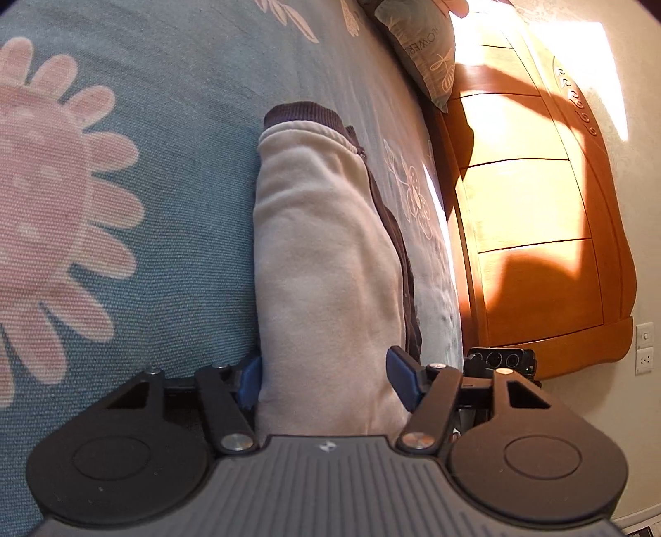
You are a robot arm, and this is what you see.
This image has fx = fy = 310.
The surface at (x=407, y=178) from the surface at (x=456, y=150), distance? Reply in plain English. The surface at (x=456, y=150) lies at a distance from the surface at (x=407, y=178) of about 49.5 centimetres.
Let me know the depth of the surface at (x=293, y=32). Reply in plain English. Relative to the camera, the surface at (x=293, y=32) sits at a depth of 19.0 centimetres.
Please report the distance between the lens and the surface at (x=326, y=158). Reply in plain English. Seen from the camera, the surface at (x=326, y=158) lies at a depth of 14.0 centimetres.
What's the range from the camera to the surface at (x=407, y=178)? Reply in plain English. The estimated depth of the surface at (x=407, y=178) from the camera is 44.7 centimetres.
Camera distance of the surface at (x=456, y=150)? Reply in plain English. The depth of the surface at (x=456, y=150) is 80.2 centimetres.
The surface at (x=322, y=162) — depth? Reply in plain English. The surface at (x=322, y=162) lies at roughly 13.8 centimetres from the camera.
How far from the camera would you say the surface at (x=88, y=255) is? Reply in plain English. The distance from the camera to the surface at (x=88, y=255) is 6.9 centimetres.
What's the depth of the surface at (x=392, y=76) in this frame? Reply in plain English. Along the camera's viewing axis, the surface at (x=392, y=76) is 53.2 centimetres out.
